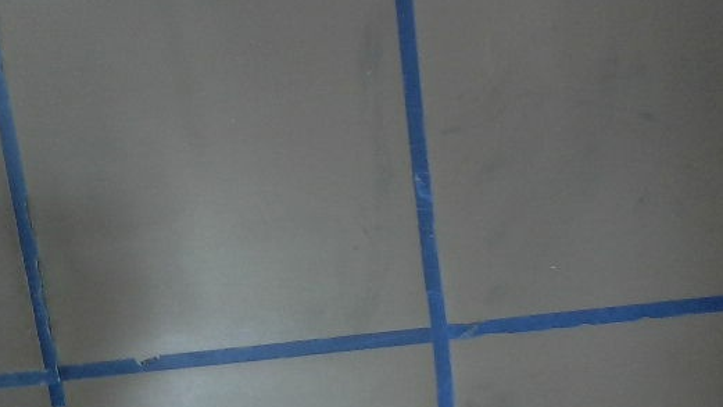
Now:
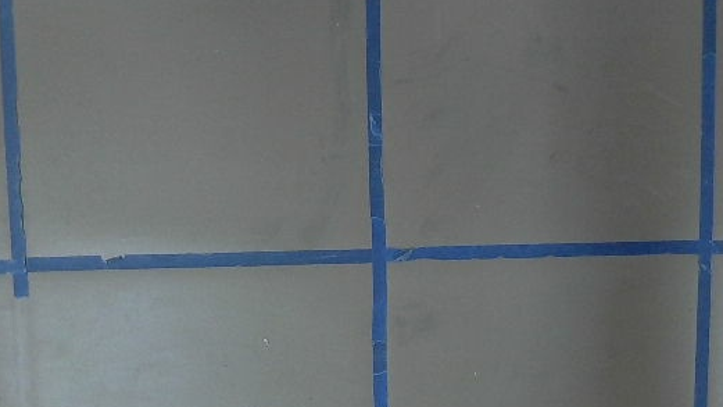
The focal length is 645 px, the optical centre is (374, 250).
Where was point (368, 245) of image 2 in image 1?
[426, 323]
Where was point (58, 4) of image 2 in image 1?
[55, 90]
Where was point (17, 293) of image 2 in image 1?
[54, 404]
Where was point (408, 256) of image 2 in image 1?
[474, 331]
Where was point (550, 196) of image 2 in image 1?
[641, 248]
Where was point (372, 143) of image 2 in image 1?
[420, 207]
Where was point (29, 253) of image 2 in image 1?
[62, 362]
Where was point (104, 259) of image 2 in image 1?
[139, 361]
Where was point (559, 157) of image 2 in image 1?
[650, 200]
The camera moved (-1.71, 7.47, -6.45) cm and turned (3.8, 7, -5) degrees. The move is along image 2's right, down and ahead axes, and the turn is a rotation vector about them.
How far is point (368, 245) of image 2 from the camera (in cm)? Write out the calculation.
Same point in image 1: (426, 323)
Lens distortion: small
Corrected for the turn = (426, 323) rotated by (-3.8, -7, 5) degrees = (339, 367)
Disparity in y = 367 - 245 = 122 px
Pixels from centre = 367 - 250 = 117 px
Depth = (focal length * move down - pixels from centre * move ahead) / disparity = (645 * 7.47 - 117 * (-6.45)) / 122 = (4818.15 - (-754.65)) / 122 = 5572.8 / 122 = 45.7 cm
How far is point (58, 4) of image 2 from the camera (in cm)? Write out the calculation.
Same point in image 1: (55, 90)
Lens distortion: small
Corrected for the turn = (55, 90) rotated by (-3.8, -7, 5) degrees = (-29, 93)
Disparity in y = 93 - 4 = 89 px
Pixels from centre = 93 - 250 = -157 px
Depth = (focal length * move down - pixels from centre * move ahead) / disparity = (645 * 7.47 - (-157) * (-6.45)) / 89 = (4818.15 - 1012.65) / 89 = 3805.5 / 89 = 42.8 cm
